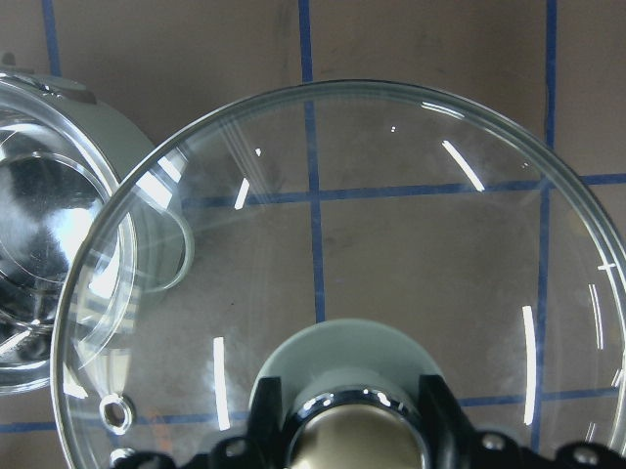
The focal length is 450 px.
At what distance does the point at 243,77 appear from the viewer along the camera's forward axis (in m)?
0.436

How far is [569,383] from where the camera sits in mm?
466

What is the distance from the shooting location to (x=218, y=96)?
438 millimetres

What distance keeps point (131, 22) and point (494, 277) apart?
433 millimetres

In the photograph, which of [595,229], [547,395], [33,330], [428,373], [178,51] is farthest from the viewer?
[547,395]

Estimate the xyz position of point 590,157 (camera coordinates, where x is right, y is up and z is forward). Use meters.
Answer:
(0.273, 0.074, 0.453)

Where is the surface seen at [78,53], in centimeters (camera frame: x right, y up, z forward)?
(-22.9, 17.0, 42.9)

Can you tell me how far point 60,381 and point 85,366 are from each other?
0.047ft

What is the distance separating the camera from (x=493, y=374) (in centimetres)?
48.2

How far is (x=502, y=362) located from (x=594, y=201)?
1.069 feet

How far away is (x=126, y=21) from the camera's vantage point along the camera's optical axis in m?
0.425

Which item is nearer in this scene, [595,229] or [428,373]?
[428,373]

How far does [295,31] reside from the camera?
0.429 m

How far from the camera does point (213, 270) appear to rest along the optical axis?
0.397 meters

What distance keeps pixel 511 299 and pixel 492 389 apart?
0.337 feet

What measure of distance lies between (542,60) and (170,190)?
387mm

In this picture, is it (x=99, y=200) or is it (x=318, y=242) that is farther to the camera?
(x=318, y=242)

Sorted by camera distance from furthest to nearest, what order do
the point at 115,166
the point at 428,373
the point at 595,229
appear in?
the point at 115,166
the point at 595,229
the point at 428,373

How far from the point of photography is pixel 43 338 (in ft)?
1.272

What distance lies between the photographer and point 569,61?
0.436 meters

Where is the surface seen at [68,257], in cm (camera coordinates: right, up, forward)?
(-23.3, -2.4, 42.1)

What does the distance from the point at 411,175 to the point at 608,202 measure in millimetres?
215

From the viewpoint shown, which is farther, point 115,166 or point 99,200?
point 99,200
